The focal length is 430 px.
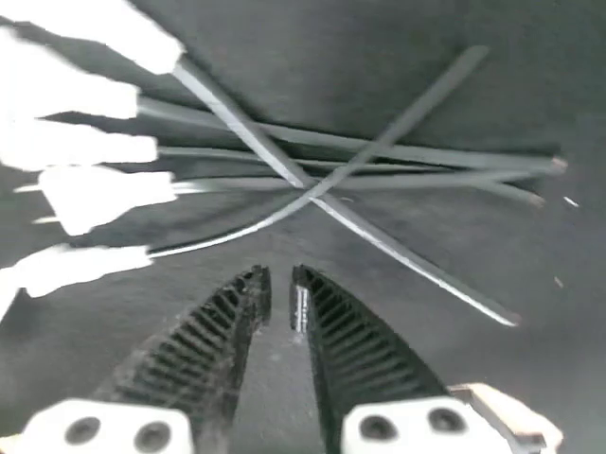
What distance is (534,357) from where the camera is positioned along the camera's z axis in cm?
19.7

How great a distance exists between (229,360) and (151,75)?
0.08 meters

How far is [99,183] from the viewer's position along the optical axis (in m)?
0.14

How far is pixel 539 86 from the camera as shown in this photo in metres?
0.13

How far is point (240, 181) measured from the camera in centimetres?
14.2

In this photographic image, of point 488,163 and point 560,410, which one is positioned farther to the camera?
point 560,410

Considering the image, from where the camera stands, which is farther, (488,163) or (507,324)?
(507,324)

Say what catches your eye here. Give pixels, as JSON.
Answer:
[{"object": "plug cords", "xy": [380, 152]}]

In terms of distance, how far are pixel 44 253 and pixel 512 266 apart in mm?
177

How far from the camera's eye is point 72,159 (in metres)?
0.13

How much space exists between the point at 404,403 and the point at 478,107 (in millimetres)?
93

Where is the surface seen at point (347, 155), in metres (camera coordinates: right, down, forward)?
(0.011, -0.023, 0.138)

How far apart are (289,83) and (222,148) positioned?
3.0 cm

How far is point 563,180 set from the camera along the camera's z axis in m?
0.15

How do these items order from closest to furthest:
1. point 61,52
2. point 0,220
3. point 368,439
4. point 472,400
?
point 368,439
point 61,52
point 0,220
point 472,400

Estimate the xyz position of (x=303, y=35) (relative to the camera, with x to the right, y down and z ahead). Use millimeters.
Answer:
(-3, -53, 118)

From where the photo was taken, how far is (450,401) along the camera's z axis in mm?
80

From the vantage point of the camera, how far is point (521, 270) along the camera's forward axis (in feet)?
0.55
